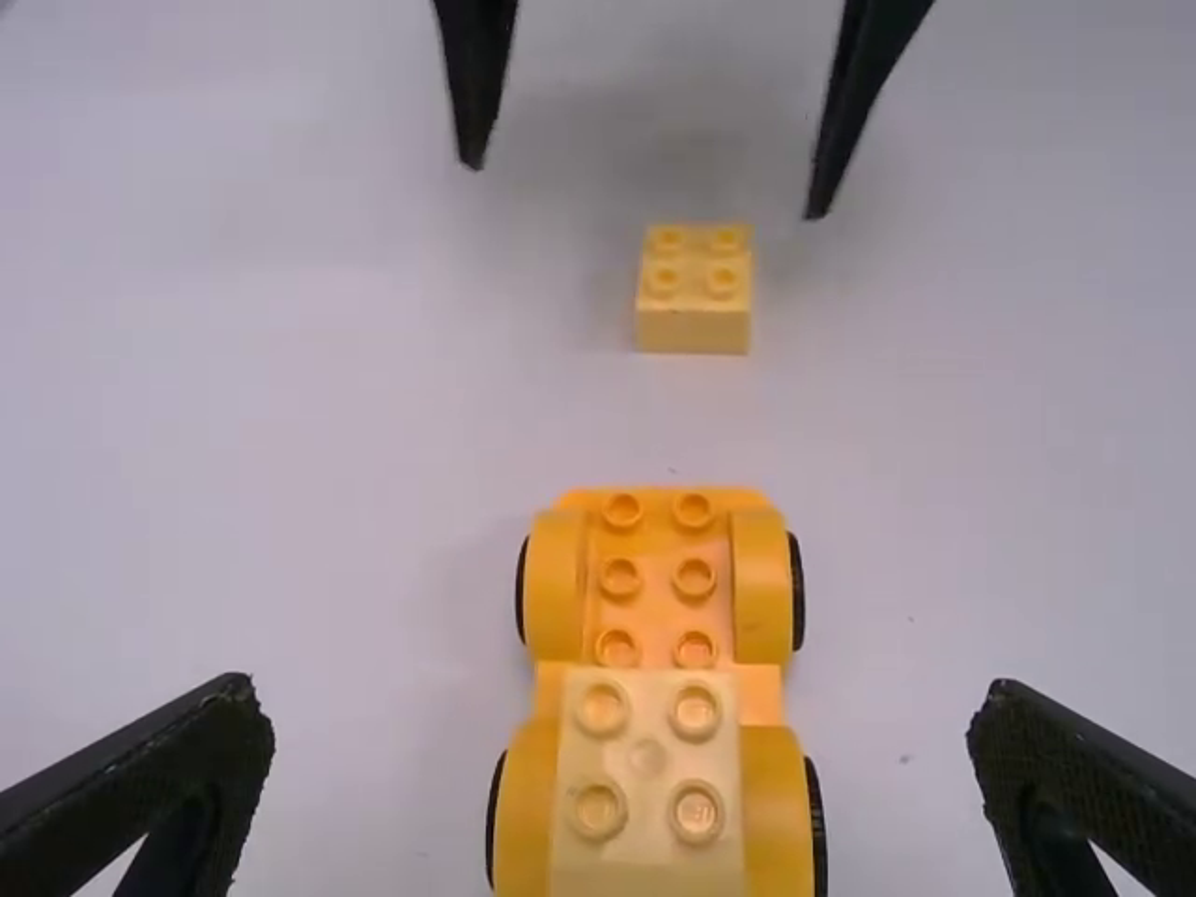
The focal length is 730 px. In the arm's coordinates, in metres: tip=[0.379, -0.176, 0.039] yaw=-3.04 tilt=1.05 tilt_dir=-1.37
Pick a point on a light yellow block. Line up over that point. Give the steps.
Light yellow block: at (647, 763)
Going straight down, the gripper lands at: (652, 769)
Error right in the picture ≈ -0.001 m
Error up in the picture ≈ 0.001 m
Picture right, in the arm's axes = (cos(yaw), sin(yaw)) = (cos(-3.04), sin(-3.04)) = (-0.995, -0.101)
Picture up, in the arm's axes = (-sin(yaw), cos(yaw)) = (0.101, -0.995)
Move = error right × picture right + error up × picture up = -0.001 × (-0.995, -0.101) + 0.001 × (0.101, -0.995) = (0.001, -0.001) m
New position = tip + move = (0.379, -0.176) + (0.001, -0.001) = (0.380, -0.177) m
Distance to move = √(0.001² + (-0.001)²) = 0.001 m
Lined up before the move (within 0.02 m)? 0.001 < 0.02, so yes
